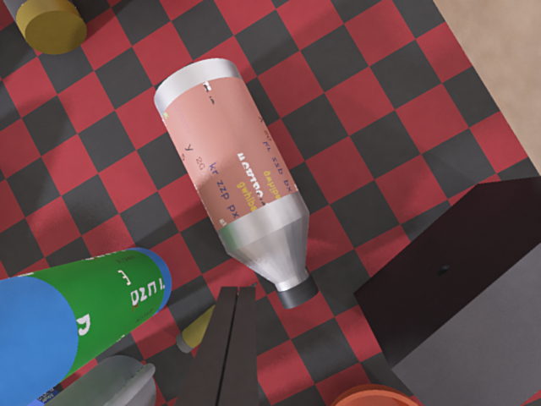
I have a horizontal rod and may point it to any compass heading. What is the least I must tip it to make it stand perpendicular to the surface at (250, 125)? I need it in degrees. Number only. 42
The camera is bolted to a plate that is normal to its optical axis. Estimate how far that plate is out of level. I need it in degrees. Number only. 7
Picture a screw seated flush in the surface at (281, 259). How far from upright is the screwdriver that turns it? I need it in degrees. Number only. 32
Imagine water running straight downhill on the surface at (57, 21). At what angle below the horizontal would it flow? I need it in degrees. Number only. 90
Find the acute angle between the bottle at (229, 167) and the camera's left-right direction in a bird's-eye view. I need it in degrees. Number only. 63
